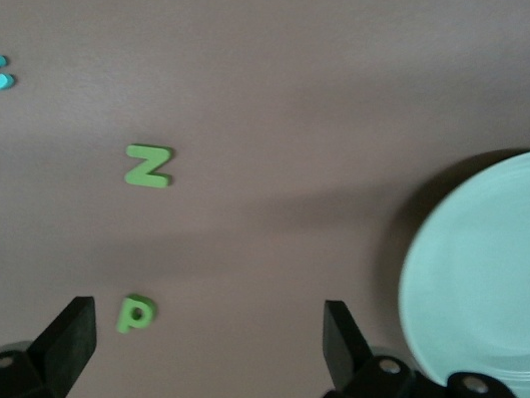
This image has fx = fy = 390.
The straight-line distance between the gripper tips and the blue plate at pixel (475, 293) is 23 centimetres.
